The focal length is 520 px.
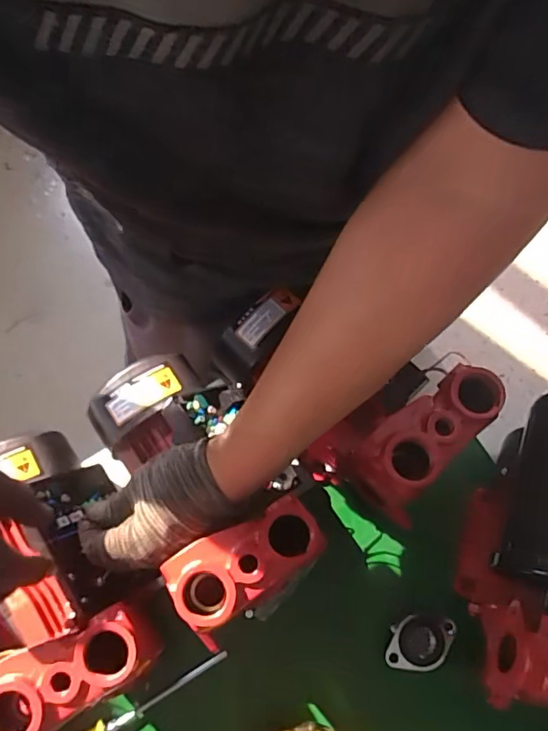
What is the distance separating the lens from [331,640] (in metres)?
0.510

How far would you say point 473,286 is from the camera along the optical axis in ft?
1.016

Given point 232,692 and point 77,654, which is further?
point 232,692

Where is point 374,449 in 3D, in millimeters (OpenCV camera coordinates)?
(75, 67, 388)

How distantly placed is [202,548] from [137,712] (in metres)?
0.260

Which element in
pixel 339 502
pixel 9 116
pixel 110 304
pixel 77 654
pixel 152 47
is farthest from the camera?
pixel 110 304

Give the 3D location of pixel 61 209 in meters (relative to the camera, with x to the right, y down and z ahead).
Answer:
(-0.594, -0.412, 1.527)

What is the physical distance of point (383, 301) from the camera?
311 millimetres

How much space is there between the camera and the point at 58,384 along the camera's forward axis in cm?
137.4

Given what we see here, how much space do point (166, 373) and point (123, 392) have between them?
0.139 feet

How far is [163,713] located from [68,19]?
1.810 feet

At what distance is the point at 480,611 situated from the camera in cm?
48.2

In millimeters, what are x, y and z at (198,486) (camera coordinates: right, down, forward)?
(-54, 90, 364)

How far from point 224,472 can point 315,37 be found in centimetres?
24.7

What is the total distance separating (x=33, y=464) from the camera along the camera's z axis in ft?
1.475

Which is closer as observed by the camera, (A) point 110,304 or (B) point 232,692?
(B) point 232,692

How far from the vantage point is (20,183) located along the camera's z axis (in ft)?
5.085

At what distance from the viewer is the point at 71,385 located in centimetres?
138.3

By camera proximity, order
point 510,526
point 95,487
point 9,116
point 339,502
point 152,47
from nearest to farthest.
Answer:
point 152,47 < point 9,116 < point 510,526 < point 95,487 < point 339,502

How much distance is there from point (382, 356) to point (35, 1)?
22.9 centimetres

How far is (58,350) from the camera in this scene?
4.596 feet

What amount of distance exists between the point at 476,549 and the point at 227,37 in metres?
0.502
